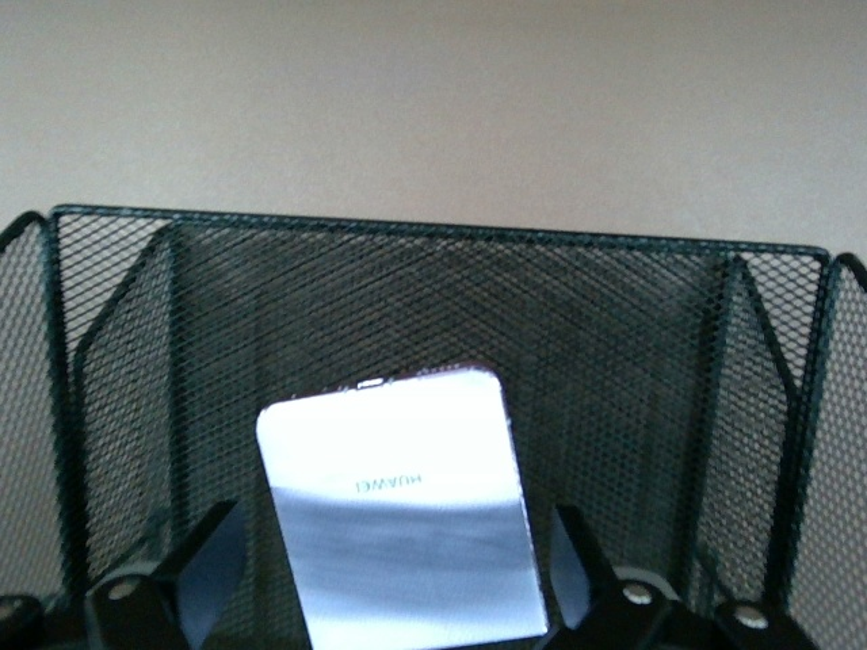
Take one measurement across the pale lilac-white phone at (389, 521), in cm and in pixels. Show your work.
True span: about 7.2 cm
Endpoints: (285, 542), (523, 496)
Apparent span = sqrt((523 - 285)^2 + (542 - 496)^2) = 242 px
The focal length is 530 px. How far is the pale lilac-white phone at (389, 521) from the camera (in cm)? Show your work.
Distance = focal length * true span / apparent span = 530 * 7.2 / 242 = 15.8 cm
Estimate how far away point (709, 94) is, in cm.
21.3
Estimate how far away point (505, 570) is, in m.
0.154
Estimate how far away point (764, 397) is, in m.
0.193
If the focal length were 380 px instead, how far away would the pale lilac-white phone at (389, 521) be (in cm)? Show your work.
Distance = focal length * true span / apparent span = 380 * 7.2 / 242 = 11.3 cm
